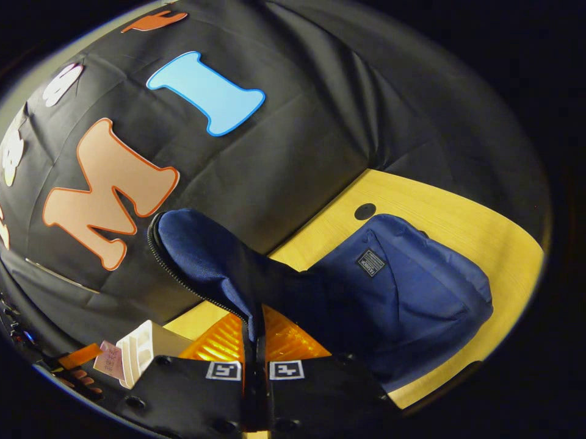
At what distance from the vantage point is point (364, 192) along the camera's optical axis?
0.490 m

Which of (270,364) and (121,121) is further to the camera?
(121,121)

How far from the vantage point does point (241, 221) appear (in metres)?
0.458

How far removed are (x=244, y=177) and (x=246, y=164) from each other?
35mm

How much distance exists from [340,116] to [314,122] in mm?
84

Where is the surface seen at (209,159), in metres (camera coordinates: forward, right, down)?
(0.376, -0.175, -0.151)

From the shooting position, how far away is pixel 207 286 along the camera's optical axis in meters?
0.101

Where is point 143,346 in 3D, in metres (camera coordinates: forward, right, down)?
(0.253, -0.325, 0.341)

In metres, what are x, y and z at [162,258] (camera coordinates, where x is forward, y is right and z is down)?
(0.092, -0.074, 0.026)

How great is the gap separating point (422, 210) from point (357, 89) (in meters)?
0.397

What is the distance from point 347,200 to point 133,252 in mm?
588

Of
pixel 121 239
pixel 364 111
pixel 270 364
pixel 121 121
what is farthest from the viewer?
pixel 364 111

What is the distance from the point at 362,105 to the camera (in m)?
0.439

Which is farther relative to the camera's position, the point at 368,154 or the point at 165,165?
the point at 368,154

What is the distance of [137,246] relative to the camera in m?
0.369

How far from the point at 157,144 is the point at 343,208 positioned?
0.478m

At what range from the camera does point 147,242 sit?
0.377 meters

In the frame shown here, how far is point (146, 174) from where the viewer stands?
32.5cm

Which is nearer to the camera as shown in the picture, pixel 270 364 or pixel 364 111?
pixel 270 364

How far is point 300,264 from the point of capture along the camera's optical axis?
0.433m

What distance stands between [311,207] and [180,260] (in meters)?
0.447

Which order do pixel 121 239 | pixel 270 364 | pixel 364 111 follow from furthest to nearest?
pixel 364 111 > pixel 121 239 > pixel 270 364

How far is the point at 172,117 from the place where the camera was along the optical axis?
0.312 metres
